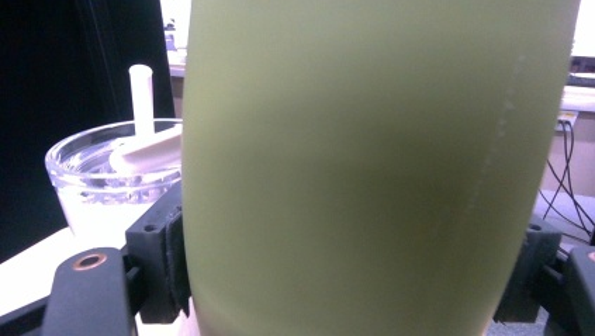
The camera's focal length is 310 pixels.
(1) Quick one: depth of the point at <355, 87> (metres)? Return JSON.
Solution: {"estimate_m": 0.043}
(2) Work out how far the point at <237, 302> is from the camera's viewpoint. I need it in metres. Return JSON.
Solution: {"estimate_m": 0.062}
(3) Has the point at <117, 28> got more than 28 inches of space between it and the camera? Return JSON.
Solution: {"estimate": true}
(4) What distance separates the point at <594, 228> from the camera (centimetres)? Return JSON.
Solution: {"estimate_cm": 114.2}
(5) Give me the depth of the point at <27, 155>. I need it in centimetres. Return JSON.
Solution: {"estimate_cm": 101.2}
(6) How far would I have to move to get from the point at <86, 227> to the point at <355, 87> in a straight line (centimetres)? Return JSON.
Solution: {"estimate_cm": 18.0}
